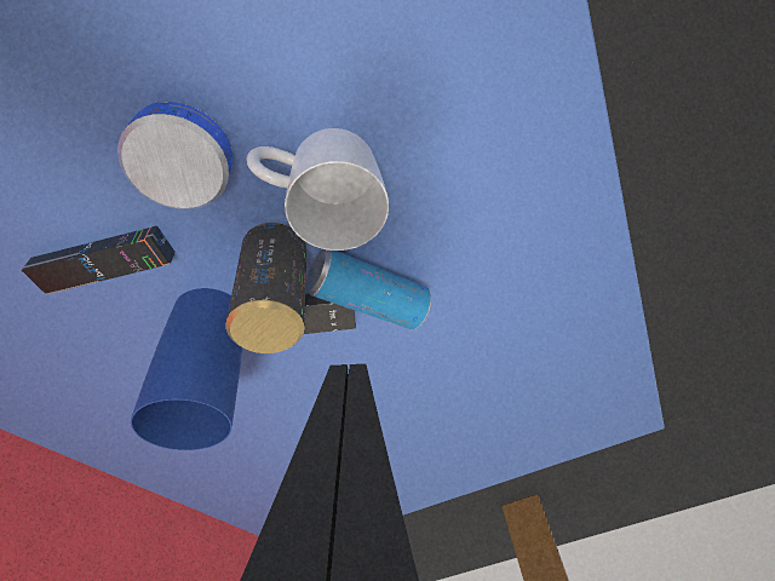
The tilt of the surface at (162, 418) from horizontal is 90°.
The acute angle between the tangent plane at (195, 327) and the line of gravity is 2°.
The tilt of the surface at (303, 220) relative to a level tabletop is 87°.
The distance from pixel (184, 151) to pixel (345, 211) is 5.8 inches.
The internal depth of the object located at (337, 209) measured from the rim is 2.7 inches.
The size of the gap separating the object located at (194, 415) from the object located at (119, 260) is 2.0 inches.
